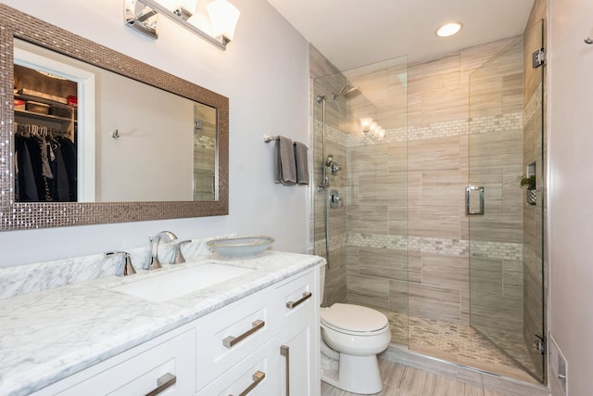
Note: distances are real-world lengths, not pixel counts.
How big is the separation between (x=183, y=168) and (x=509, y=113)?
7.98 feet

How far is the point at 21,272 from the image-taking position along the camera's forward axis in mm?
860

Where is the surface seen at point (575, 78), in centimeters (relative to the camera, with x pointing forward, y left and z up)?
(126, -122, 52)

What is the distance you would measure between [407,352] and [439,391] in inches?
12.2

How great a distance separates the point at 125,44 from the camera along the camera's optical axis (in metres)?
1.16

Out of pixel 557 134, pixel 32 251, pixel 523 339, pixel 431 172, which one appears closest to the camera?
pixel 32 251

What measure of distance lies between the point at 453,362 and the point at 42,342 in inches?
89.3

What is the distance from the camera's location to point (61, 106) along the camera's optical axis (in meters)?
0.99

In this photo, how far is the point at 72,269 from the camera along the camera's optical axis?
38.3 inches

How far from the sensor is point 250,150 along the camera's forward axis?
178 cm

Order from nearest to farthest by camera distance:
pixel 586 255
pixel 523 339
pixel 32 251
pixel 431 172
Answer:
pixel 32 251 < pixel 586 255 < pixel 523 339 < pixel 431 172

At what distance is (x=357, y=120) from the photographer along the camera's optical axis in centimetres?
251

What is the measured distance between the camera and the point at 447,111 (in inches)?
103

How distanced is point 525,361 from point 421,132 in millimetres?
1918

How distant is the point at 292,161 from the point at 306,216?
564 mm

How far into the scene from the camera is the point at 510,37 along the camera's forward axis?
2354mm

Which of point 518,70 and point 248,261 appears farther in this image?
point 518,70

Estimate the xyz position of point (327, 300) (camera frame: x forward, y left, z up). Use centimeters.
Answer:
(233, -25, -83)

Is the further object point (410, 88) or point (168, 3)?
point (410, 88)

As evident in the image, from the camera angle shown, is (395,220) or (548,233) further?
(395,220)

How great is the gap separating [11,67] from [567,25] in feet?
7.28

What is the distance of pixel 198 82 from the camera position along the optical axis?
4.83 ft

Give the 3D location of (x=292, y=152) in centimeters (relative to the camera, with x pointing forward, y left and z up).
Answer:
(200, 3, 32)
